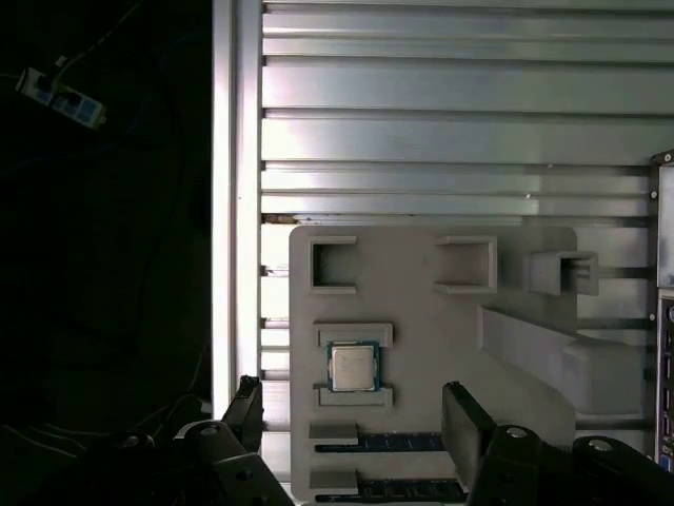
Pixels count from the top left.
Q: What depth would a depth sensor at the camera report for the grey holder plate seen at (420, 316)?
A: 314 mm
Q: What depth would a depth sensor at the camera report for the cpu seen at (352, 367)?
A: 301 mm
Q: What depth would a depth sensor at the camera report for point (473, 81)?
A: 318 mm
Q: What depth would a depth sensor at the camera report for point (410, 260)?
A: 314 mm
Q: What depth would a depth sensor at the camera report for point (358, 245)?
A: 314 mm
